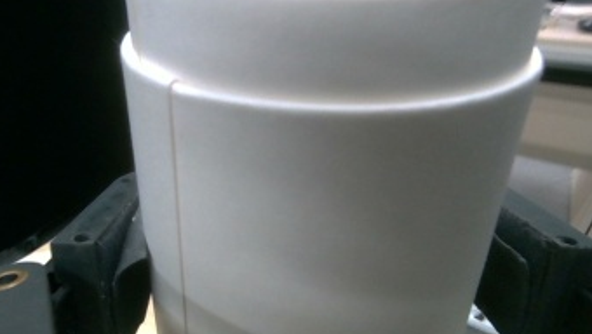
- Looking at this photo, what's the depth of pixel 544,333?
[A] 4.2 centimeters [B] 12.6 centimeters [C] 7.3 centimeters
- [C] 7.3 centimeters
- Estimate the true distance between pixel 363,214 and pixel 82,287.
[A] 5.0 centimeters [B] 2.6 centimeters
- [A] 5.0 centimeters
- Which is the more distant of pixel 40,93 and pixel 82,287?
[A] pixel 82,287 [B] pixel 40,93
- [B] pixel 40,93
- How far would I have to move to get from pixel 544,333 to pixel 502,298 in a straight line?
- 0.9 centimeters
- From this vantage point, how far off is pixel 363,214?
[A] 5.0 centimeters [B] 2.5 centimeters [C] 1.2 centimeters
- [A] 5.0 centimeters
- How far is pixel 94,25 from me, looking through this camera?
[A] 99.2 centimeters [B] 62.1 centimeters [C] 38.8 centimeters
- [A] 99.2 centimeters
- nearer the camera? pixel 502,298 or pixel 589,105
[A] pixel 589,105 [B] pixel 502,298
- [B] pixel 502,298
